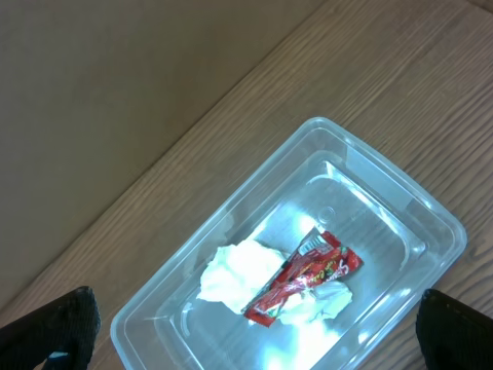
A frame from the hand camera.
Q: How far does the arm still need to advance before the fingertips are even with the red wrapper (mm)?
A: 223 mm
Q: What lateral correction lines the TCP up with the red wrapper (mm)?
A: right: 70 mm
